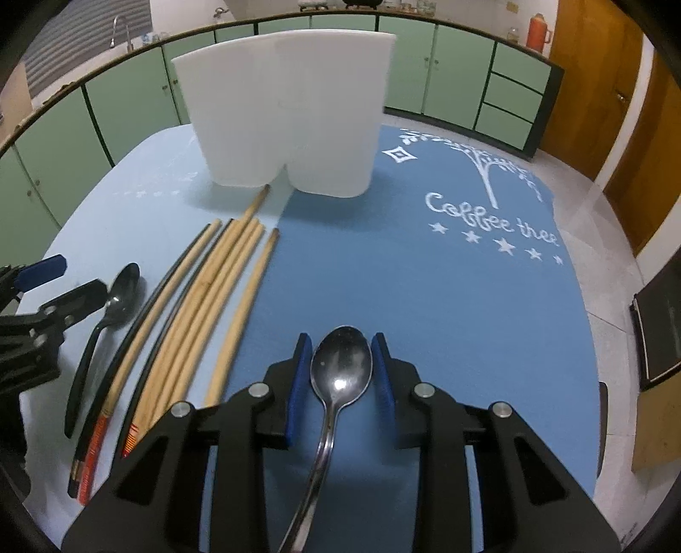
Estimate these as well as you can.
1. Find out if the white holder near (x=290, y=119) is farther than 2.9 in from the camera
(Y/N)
Y
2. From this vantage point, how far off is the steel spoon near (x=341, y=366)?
That's 11.2 cm.
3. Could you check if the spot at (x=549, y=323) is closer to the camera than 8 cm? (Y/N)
N
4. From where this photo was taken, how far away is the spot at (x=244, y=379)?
Looks like 11.7 cm.
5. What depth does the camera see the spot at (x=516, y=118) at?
The depth is 115.5 cm.
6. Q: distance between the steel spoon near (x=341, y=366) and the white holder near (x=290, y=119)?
Estimated: 15.0 cm.
